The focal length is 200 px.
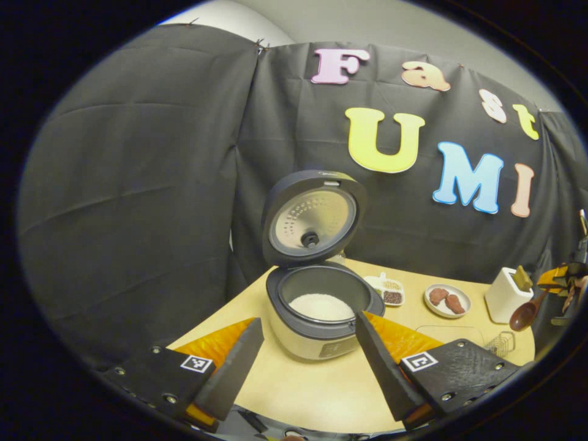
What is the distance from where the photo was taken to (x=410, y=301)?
58.4 centimetres

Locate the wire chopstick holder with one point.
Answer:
(500, 344)

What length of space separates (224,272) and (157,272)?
0.418 metres

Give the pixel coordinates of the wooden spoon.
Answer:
(522, 315)

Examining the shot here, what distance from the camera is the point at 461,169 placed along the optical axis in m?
0.624

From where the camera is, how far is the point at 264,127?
0.897 metres

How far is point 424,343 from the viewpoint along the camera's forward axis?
71mm

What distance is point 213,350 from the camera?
3.31 inches

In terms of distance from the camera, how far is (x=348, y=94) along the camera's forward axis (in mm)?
735

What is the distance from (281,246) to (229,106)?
0.911 metres

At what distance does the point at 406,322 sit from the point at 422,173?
70.0 centimetres

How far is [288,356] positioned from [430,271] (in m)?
0.858

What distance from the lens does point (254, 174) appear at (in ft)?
3.286

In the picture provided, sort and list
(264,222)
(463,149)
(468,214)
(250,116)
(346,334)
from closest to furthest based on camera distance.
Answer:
(346,334) → (264,222) → (463,149) → (468,214) → (250,116)

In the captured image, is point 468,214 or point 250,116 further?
point 250,116

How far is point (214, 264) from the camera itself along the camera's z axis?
0.992 metres

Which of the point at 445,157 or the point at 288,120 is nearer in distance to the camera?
the point at 445,157

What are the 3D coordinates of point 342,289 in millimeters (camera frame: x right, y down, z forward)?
(134, 221, 509)

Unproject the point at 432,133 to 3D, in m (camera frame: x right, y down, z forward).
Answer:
(0.623, -0.459, 0.640)

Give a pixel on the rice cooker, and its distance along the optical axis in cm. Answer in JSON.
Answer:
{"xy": [307, 340], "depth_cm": 29.8}
